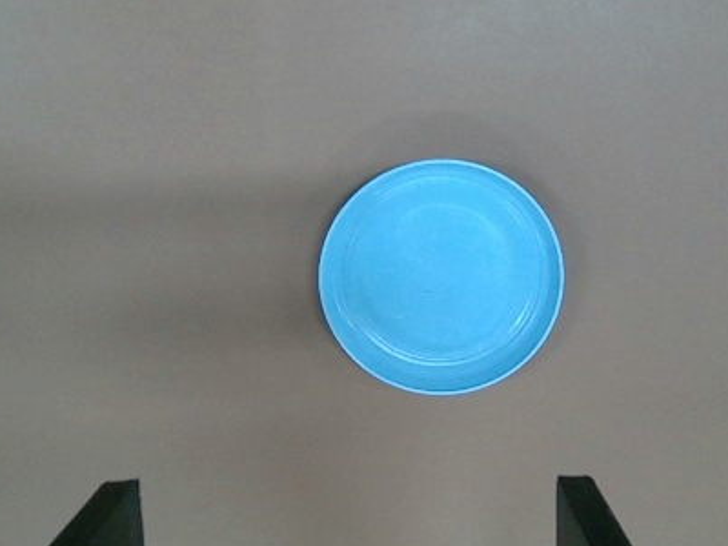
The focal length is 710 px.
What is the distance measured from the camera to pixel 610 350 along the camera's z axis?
0.59 meters

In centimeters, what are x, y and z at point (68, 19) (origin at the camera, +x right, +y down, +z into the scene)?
(-23.4, -20.2, 55.6)

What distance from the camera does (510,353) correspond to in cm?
58.4

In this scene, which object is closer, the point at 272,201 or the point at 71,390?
the point at 272,201

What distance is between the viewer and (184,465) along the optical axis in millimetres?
656

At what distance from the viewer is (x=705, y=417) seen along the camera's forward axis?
60.4 centimetres

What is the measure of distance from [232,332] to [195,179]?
0.14 meters

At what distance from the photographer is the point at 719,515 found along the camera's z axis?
24.72 inches

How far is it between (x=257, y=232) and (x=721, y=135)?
38.3cm

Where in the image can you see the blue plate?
(441, 275)

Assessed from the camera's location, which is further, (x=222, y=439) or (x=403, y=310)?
(x=222, y=439)

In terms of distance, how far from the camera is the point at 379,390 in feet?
2.04

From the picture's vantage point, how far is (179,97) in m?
0.57

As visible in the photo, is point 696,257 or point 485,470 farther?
point 485,470

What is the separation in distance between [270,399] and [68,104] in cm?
30.0

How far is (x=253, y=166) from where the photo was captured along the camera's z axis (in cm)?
57.7

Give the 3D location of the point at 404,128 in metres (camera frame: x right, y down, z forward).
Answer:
(0.033, -0.116, 0.558)

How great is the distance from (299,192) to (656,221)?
0.959 ft
